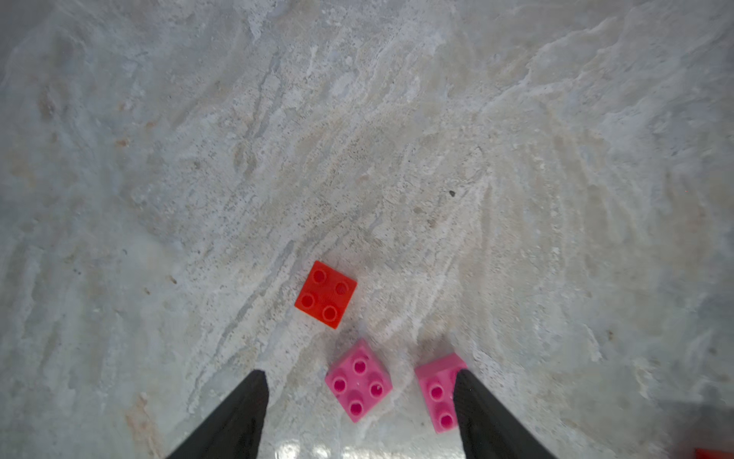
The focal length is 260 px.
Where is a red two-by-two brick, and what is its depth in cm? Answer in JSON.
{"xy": [325, 294], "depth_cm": 16.6}
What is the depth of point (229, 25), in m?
0.211
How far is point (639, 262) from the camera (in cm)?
18.2
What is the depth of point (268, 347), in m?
0.182
